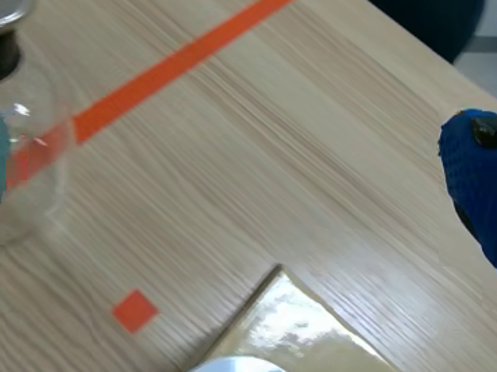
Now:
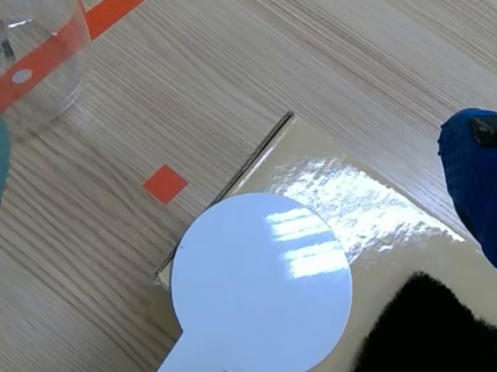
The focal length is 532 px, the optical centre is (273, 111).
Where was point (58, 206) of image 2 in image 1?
[18, 330]
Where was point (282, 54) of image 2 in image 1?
[264, 176]
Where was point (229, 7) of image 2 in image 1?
[216, 122]
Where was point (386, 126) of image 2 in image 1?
[363, 259]
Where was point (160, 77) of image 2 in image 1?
[140, 192]
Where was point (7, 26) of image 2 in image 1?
out of view
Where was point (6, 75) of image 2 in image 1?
out of view
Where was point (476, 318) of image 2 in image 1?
out of view
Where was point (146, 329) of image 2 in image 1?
out of view
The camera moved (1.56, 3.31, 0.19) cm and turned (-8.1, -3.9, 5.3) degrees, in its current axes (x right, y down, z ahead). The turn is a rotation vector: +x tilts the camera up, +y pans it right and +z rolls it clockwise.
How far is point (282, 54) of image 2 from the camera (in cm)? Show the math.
Same point in image 1: (264, 176)
Lens distortion: small
Without the rotation = (264, 176) rotated by (8.1, 3.9, -5.3) degrees = (303, 99)
Parallax in y = 99 - 54 = 45 px
Pixels from centre = 99 - 111 = -12 px
Depth = (focal length * move down - pixels from centre * move ahead) / parallax = (532 * 3.31 - (-12) * 0.19) / 45 = (1760.92 - (-2.28)) / 45 = 1763.2 / 45 = 39.2 cm
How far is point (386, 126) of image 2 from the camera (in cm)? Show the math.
Same point in image 1: (363, 259)
Lens distortion: small
Without the rotation = (363, 259) rotated by (8.1, 3.9, -5.3) degrees = (407, 172)
Parallax in y = 172 - 126 = 46 px
Pixels from centre = 172 - 111 = 61 px
Depth = (focal length * move down - pixels from centre * move ahead) / parallax = (532 * 3.31 - 61 * 0.19) / 46 = (1760.92 - 11.59) / 46 = 1749.33 / 46 = 38.0 cm
